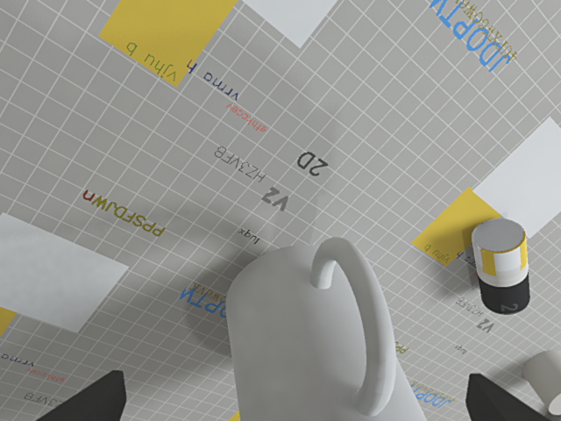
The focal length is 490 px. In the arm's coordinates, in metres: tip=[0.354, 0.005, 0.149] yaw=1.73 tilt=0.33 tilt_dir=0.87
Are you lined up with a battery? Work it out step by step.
Battery: at (501, 265)
Spot straight below the gripper: (249, 202)
Offset right in the image ≈ 0.124 m
Offset up in the image ≈ -0.039 m
Image right, in the arm's axes = (cos(yaw), sin(yaw)) = (cos(1.73), sin(1.73)) = (-0.159, 0.987)
Image up, in the arm's axes = (-sin(yaw), cos(yaw)) = (-0.987, -0.159)
Move = offset right · image right + offset up · image up = 0.124 · (-0.159, 0.987) + (-0.039) · (-0.987, -0.159) = (0.019, 0.129) m
Goal = tip + move = (0.354, 0.005) + (0.019, 0.129) = (0.373, 0.134) m
Length of the move = √(0.019² + 0.129²) = 0.130 m
Lined up (within 0.02 m)? 0.130 ≥ 0.02, so no
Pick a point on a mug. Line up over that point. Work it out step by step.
Mug: at (315, 338)
Spot straight below the gripper: (249, 202)
Offset right in the image ≈ 0.017 m
Offset up in the image ≈ -0.029 m
Image right, in the arm's axes = (cos(yaw), sin(yaw)) = (cos(1.73), sin(1.73)) = (-0.159, 0.987)
Image up, in the arm's axes = (-sin(yaw), cos(yaw)) = (-0.987, -0.159)
Move = offset right · image right + offset up · image up = 0.017 · (-0.159, 0.987) + (-0.029) · (-0.987, -0.159) = (0.026, 0.021) m
Goal = tip + move = (0.354, 0.005) + (0.026, 0.021) = (0.380, 0.026) m
Length of the move = √(0.026² + 0.021²) = 0.033 m
Already lined up (within 0.02 m)? 0.033 ≥ 0.02, so no
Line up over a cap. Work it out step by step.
Cap: at (556, 382)
Spot straight below the gripper: (249, 202)
Offset right in the image ≈ 0.196 m
Offset up in the image ≈ -0.155 m
Image right, in the arm's axes = (cos(yaw), sin(yaw)) = (cos(1.73), sin(1.73)) = (-0.159, 0.987)
Image up, in the arm's axes = (-sin(yaw), cos(yaw)) = (-0.987, -0.159)
Move = offset right · image right + offset up · image up = 0.196 · (-0.159, 0.987) + (-0.155) · (-0.987, -0.159) = (0.122, 0.218) m
Goal = tip + move = (0.354, 0.005) + (0.122, 0.218) = (0.476, 0.223) m
Length of the move = √(0.122² + 0.218²) = 0.250 m
Already lined up (within 0.02 m)? 0.250 ≥ 0.02, so no
